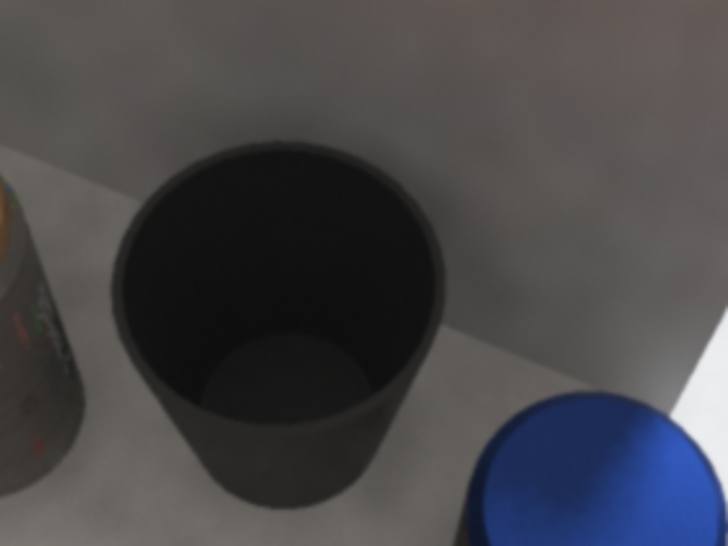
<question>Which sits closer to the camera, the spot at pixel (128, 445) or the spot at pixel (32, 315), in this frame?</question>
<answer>spot at pixel (32, 315)</answer>
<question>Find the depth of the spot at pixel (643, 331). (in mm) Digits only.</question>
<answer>455</answer>
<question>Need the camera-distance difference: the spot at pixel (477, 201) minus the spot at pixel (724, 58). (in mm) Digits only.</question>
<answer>101</answer>
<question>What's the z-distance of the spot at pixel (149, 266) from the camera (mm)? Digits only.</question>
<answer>427</answer>
